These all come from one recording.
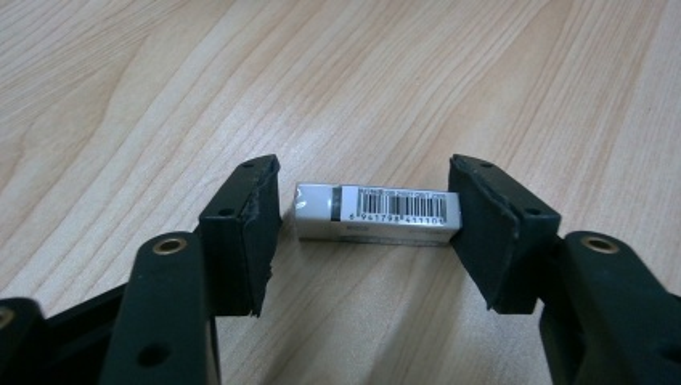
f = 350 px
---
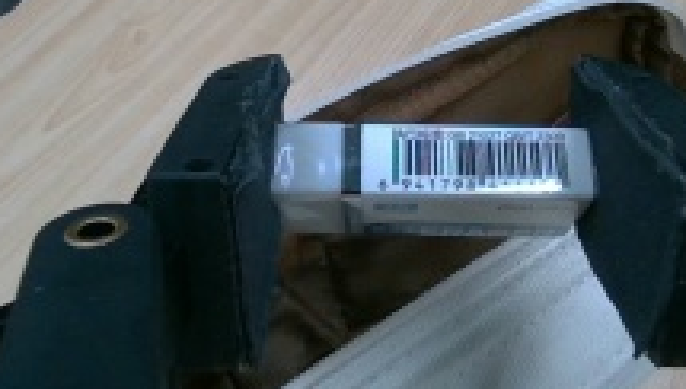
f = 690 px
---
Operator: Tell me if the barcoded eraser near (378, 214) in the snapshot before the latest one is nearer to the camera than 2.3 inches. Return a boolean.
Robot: False
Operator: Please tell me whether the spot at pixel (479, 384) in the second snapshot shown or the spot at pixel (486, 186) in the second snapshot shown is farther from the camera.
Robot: The spot at pixel (479, 384) in the second snapshot shown.
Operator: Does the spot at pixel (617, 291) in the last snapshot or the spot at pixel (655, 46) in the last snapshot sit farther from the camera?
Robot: The spot at pixel (655, 46) in the last snapshot.
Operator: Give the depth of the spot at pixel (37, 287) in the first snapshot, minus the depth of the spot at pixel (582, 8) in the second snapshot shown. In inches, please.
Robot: -2.9 inches.
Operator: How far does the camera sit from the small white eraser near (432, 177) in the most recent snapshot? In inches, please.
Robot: 3.7 inches.
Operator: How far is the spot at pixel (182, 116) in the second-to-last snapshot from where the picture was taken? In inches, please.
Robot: 4.9 inches.
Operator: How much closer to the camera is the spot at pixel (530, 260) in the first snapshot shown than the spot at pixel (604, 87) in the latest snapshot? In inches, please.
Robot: 1.0 inches.
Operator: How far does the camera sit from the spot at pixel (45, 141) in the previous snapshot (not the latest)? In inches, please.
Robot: 4.7 inches.
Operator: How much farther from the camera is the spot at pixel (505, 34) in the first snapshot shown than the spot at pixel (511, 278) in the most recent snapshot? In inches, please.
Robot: 1.0 inches.
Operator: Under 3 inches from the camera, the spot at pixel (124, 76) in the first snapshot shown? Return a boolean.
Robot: False
